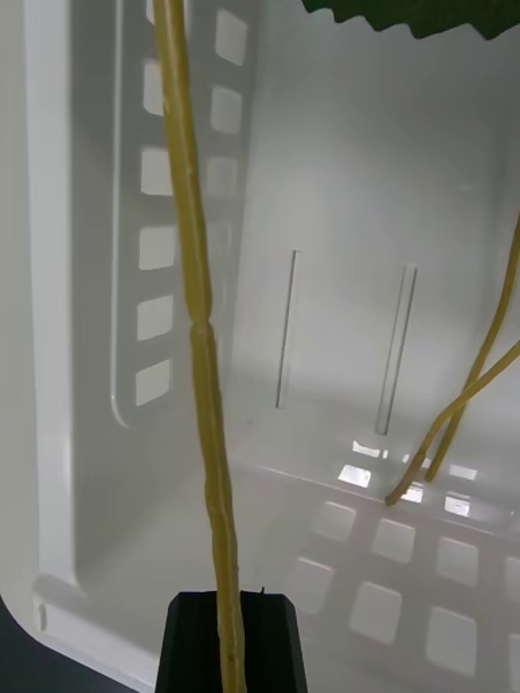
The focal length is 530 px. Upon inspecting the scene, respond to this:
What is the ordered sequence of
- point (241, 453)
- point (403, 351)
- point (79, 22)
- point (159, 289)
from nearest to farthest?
point (79, 22) < point (159, 289) < point (403, 351) < point (241, 453)

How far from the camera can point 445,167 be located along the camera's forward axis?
199 millimetres

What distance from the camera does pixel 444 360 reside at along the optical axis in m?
0.216

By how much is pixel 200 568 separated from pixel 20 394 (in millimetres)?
92

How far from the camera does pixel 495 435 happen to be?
0.709 ft

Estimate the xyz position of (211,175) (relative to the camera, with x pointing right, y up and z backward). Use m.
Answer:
(-0.019, 0.067, -0.204)

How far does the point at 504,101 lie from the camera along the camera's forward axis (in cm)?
18.7

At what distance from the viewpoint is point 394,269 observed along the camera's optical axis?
215mm

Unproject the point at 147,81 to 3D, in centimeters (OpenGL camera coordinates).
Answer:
(-3.5, 8.3, -16.1)

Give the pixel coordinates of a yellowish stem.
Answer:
[192,266]

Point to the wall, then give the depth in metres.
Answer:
[49, 251], 0.151 metres

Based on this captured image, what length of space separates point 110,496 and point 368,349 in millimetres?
120

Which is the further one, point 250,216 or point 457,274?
point 250,216

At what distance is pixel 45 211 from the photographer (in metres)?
0.148

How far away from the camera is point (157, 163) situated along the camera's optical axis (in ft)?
0.567

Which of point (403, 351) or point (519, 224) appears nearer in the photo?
point (519, 224)

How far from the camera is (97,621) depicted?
0.171 meters

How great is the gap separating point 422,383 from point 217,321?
0.091m

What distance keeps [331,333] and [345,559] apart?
0.092m
